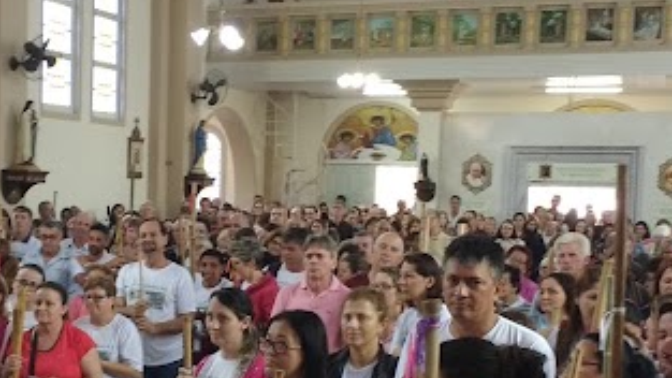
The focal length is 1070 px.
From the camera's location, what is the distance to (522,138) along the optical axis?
21799 millimetres

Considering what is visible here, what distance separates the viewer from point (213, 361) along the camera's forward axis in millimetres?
4556

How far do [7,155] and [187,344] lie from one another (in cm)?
1174

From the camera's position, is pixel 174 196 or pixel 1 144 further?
pixel 174 196

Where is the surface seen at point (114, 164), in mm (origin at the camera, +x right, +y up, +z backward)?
(-3744, 424, -17839)

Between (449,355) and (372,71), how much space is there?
55.9ft

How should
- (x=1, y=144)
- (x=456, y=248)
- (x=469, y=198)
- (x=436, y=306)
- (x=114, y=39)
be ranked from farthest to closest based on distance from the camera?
(x=469, y=198) > (x=114, y=39) > (x=1, y=144) > (x=456, y=248) > (x=436, y=306)

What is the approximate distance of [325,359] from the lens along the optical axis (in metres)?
3.56

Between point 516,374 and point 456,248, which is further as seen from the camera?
point 456,248

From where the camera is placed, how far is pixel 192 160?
1911cm

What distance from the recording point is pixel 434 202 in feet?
70.7

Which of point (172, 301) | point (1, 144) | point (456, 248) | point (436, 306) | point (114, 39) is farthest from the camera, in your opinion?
point (114, 39)

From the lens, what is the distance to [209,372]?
4.50m

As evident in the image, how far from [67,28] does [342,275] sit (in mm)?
11213

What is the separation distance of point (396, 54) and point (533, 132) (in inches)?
158

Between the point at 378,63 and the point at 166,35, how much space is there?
3.82m

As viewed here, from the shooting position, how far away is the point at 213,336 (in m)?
4.45

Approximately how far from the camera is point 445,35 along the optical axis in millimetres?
19031

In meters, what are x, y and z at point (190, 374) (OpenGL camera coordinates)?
(-0.55, -0.70, -3.98)

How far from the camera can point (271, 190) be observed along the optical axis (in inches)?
925

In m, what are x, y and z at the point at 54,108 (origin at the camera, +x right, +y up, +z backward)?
(-4.38, 1.26, -16.36)

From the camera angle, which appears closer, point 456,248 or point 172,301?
point 456,248

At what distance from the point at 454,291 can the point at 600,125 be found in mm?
18356
